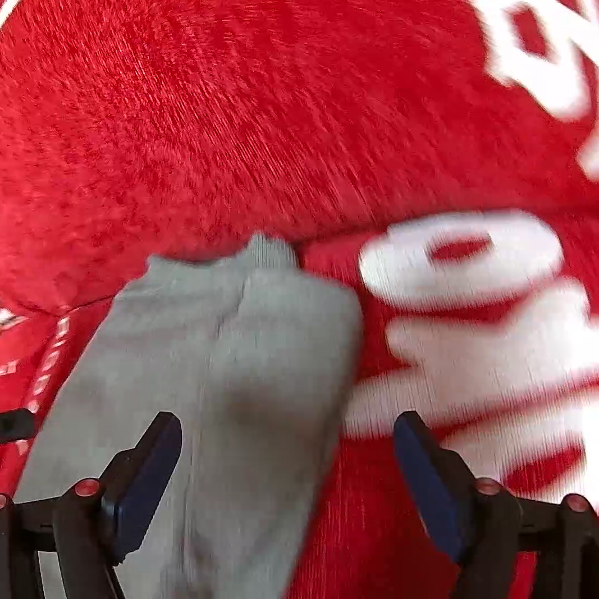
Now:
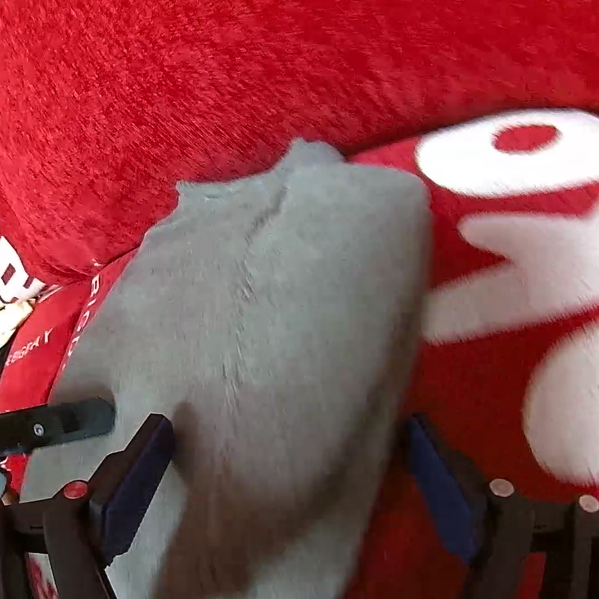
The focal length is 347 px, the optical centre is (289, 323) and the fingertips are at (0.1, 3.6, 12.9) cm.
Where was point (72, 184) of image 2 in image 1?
[51, 240]
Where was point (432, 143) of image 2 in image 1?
[374, 247]
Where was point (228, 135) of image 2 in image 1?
[197, 225]
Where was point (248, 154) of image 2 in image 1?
[213, 242]
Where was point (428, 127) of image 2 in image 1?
[375, 231]
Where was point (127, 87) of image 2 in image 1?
[112, 169]
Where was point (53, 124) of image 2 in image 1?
[38, 184]
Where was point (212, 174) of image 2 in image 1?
[180, 252]
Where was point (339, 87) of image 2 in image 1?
[300, 200]
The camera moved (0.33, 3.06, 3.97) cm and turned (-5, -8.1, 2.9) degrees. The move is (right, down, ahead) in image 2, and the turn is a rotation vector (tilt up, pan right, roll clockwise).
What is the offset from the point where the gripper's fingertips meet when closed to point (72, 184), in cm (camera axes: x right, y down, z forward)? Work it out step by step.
Same point in image 1: (51, 240)
Lens distortion: too large to triangulate
Estimated depth ≈ 24.0 cm
Right of the camera ≈ -18.8 cm
Down from the camera ≈ -12.1 cm
From the fingertips = (right, down, depth) - fingertips = (-18.8, -12.1, 24.0) - (0.1, 3.6, 12.9) = (-18.9, -15.7, 11.1) cm
Between the fingers? no
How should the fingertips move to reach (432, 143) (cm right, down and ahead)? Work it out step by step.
Same point in image 1: (374, 247)
Lens distortion: too large to triangulate
Estimated depth ≈ 14.9 cm
Right of the camera ≈ 7.3 cm
Down from the camera ≈ -9.2 cm
From the fingertips = (right, down, depth) - fingertips = (7.3, -9.2, 14.9) - (0.1, 3.6, 12.9) = (7.2, -12.8, 2.0) cm
Between the fingers? no
